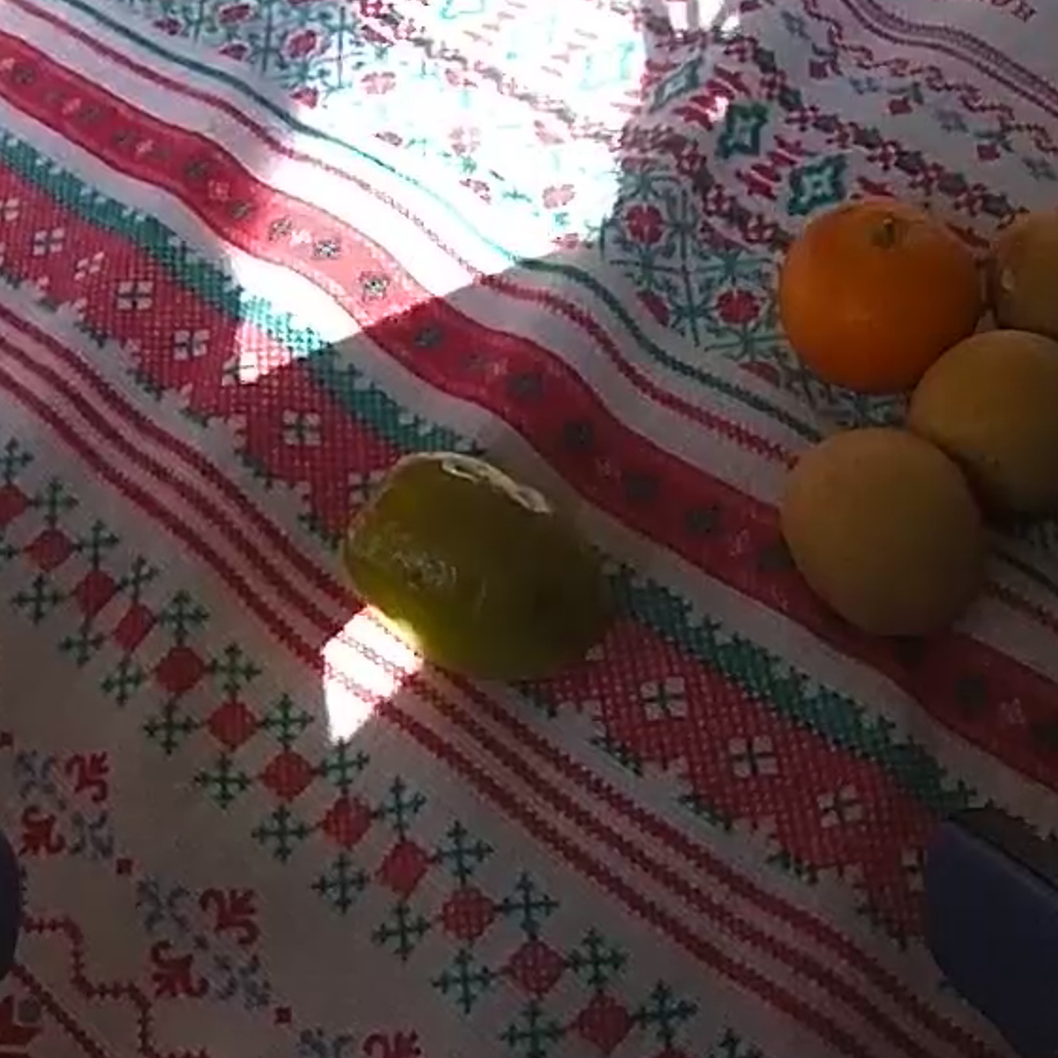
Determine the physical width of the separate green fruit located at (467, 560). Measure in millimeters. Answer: Approximately 35 millimeters.
